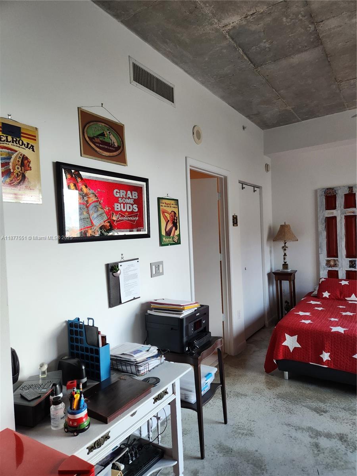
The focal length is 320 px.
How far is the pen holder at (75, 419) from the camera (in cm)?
128.2
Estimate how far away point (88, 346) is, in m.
1.736
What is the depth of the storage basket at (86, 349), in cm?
177.3
